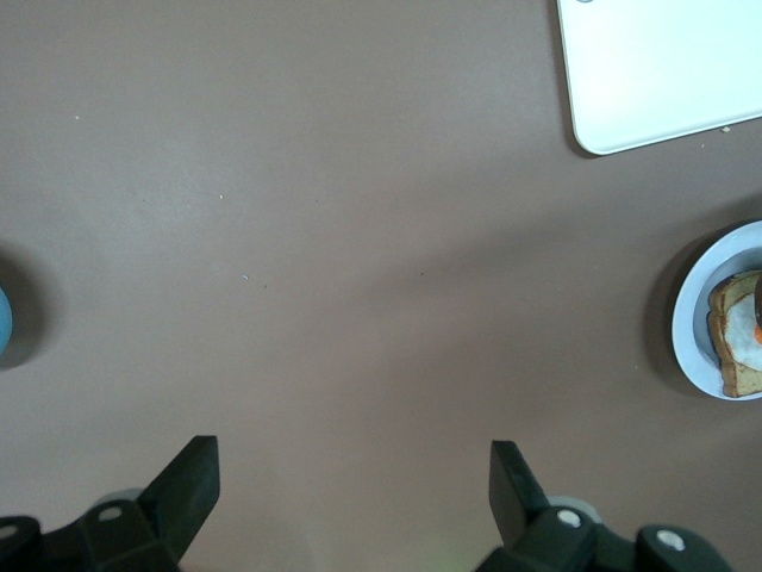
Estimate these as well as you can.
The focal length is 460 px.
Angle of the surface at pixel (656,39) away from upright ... 89 deg
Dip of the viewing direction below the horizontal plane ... 77 deg
